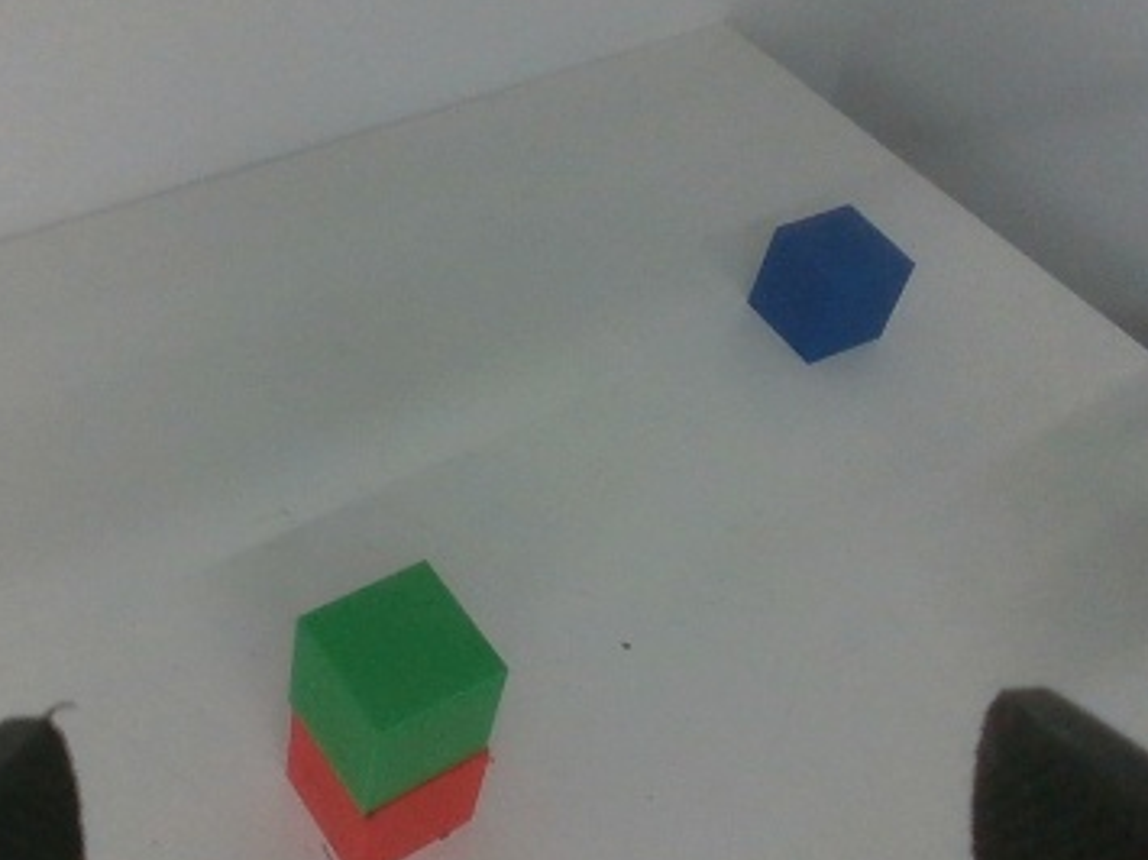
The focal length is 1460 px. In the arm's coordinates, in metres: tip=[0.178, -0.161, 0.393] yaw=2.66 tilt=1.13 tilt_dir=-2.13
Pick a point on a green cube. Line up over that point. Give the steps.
Green cube: pixel (396, 664)
Where the gripper would land: below the image
Gap right in the image ~ 0.010 m
Gap up in the image ~ 0.195 m
Image right, in the arm's axes = (cos(yaw), sin(yaw)) = (cos(2.66), sin(2.66)) = (-0.886, 0.463)
Image up, in the arm's axes = (-sin(yaw), cos(yaw)) = (-0.463, -0.886)
Move = gap right * image right + gap up * image up = 0.010 * (-0.886, 0.463) + 0.195 * (-0.463, -0.886) = (-0.099, -0.168) m
Goal = tip + move = (0.178, -0.161) + (-0.099, -0.168) = (0.079, -0.329) m
Length of the move = sqrt((-0.099)**2 + (-0.168)**2) = 0.195 m
Lined up before moving (within 0.02 m)? 0.195 >= 0.02, so no
